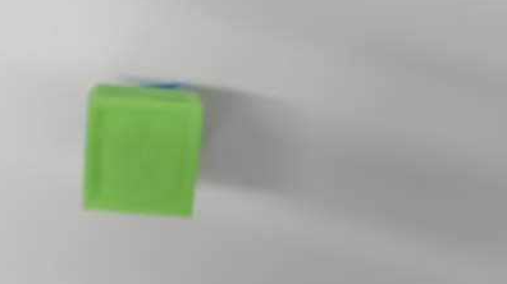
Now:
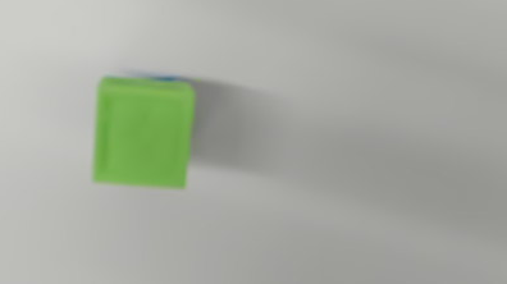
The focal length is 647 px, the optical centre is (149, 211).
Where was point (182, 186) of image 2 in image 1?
[188, 213]
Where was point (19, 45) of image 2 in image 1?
[0, 51]
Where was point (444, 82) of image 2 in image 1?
[482, 87]
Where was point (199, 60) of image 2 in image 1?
[203, 66]
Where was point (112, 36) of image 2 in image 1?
[104, 39]
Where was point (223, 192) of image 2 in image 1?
[232, 214]
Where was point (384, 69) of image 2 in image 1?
[414, 73]
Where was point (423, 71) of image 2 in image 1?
[457, 74]
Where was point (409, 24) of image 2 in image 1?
[441, 22]
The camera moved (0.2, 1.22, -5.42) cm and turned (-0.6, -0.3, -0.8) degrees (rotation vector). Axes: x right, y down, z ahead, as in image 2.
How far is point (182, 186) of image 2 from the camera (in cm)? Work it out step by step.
Match in image 1: (188, 213)
Lens distortion: small
Without the rotation = (188, 213) rotated by (0.6, 0.3, 0.8) degrees = (191, 207)
Disparity in y = 207 - 186 = 21 px
Pixels from centre = 207 - 211 = -4 px
Depth = (focal length · move down - pixels from centre · move ahead) / disparity = (647 · 1.22 - (-4) · (-5.42)) / 21 = (789.34 - 21.68) / 21 = 767.66 / 21 = 36.6 cm
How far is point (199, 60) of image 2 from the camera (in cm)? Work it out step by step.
Match in image 1: (203, 66)
Lens distortion: small
Without the rotation = (203, 66) rotated by (0.6, 0.3, 0.8) degrees = (209, 60)
Disparity in x = 209 - 199 = 10 px
Pixels from centre = 209 - 149 = 60 px
Depth = (focal length · move right - pixels from centre · move ahead) / disparity = (647 · 0.2 - 60 · (-5.42)) / 10 = (129.4 - (-325.2)) / 10 = 454.6 / 10 = 45.5 cm
